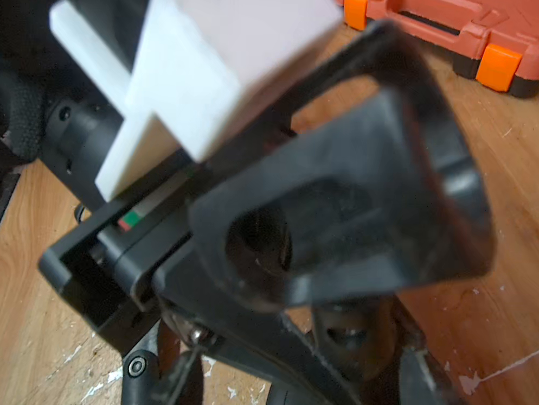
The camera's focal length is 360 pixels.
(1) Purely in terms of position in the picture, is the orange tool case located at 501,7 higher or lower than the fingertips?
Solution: The orange tool case located at 501,7 is higher in the picture.
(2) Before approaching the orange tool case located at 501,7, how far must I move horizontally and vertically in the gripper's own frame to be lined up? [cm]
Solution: The gripper should go 21.3 cm to the right and 5.0 cm up.
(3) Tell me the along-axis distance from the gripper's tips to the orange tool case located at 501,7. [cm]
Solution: Around 36.7 cm forward.
